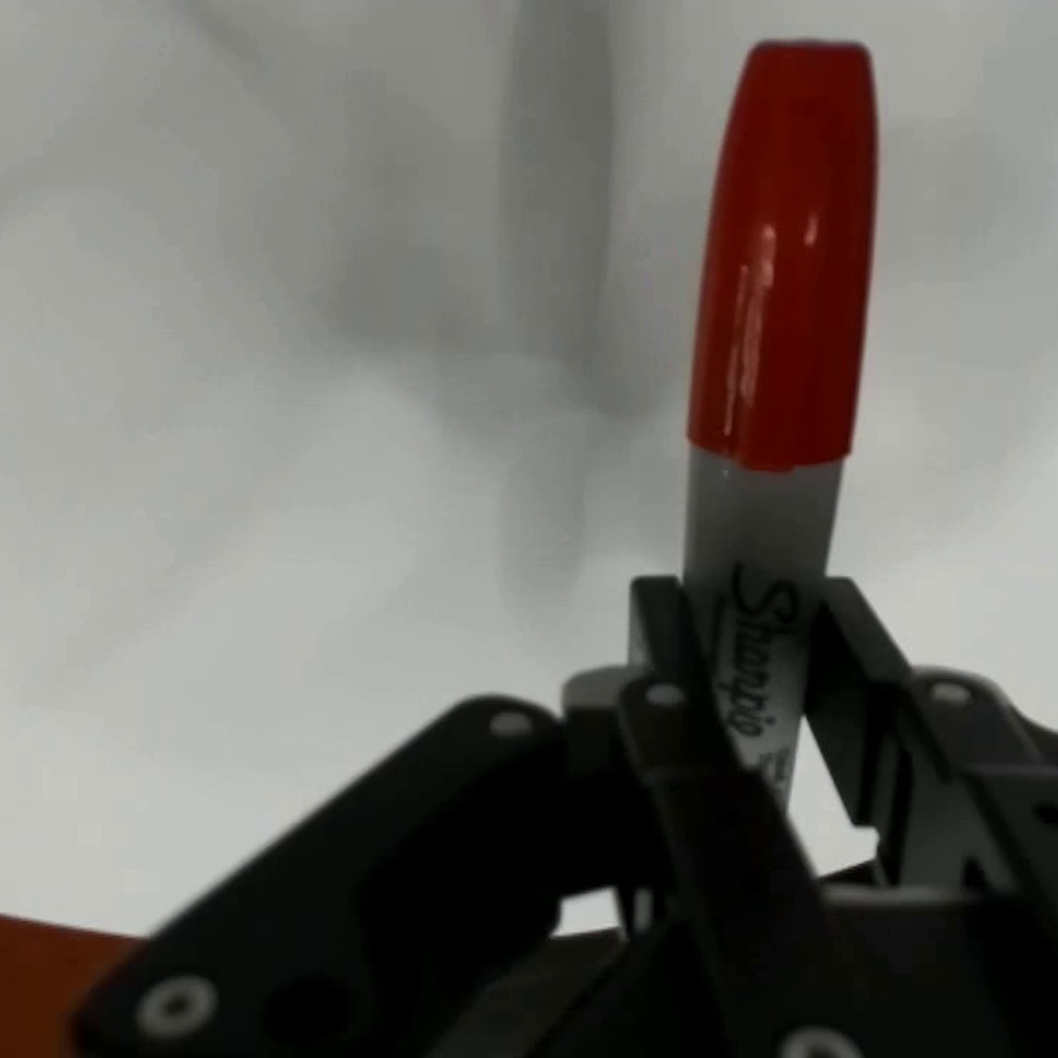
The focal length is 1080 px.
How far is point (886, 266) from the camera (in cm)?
22.0
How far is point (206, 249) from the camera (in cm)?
21.3
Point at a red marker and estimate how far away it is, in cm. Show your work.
Pixel: (794, 188)
Edge pixels: (691, 408), (852, 426)
Apparent size = √((852 - 691)² + (426 - 408)²) = 162 px
Actual size ≈ 2.2 cm
Distance = focal length · actual size / apparent size = 1080 · 2.2 / 162 = 14.7 cm
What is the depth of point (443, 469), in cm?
24.4
